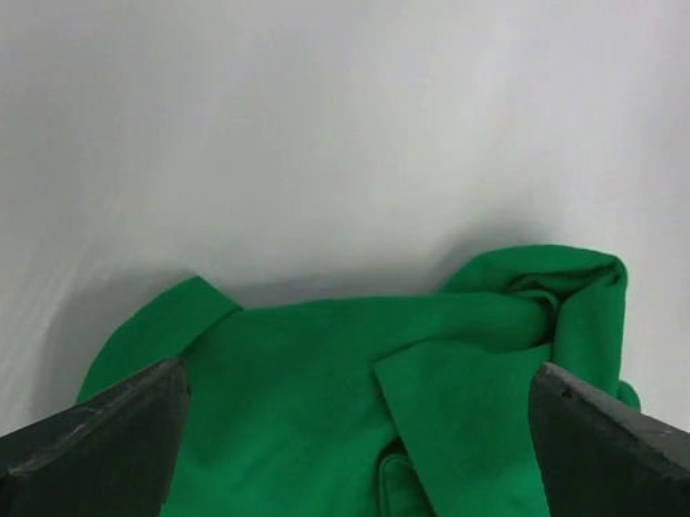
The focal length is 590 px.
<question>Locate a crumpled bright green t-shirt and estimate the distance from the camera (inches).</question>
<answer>x=310, y=438, 9.7 inches</answer>
